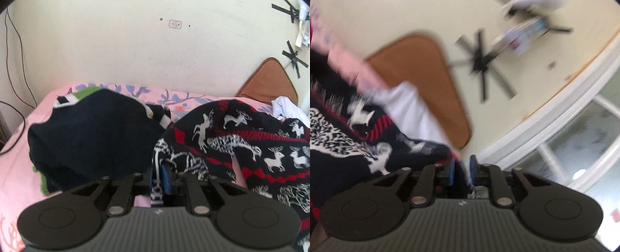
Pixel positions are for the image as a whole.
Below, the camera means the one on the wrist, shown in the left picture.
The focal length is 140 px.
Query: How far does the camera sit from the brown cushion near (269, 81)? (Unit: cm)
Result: About 37.8 cm from the camera.
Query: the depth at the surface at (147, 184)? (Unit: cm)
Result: 9.7 cm from the camera.
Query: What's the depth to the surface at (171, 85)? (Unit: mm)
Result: 423 mm, roughly.
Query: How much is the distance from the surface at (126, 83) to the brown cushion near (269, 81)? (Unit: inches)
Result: About 19.7 in apart.
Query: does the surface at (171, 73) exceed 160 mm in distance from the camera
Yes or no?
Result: yes
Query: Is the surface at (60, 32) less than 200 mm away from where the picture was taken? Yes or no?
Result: no
